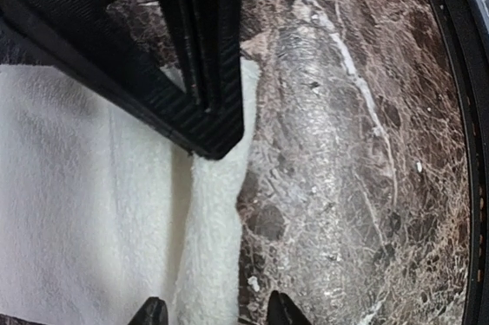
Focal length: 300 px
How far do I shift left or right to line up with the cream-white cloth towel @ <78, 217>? Roughly 6.4 cm left.
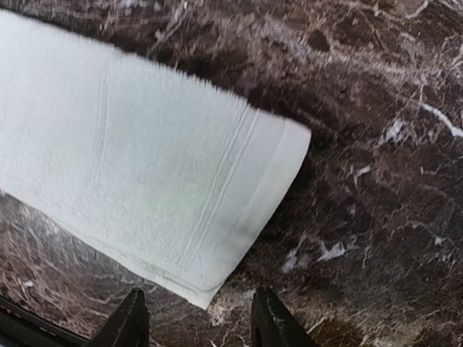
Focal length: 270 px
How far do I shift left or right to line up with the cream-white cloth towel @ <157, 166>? Roughly 2.5 cm left.
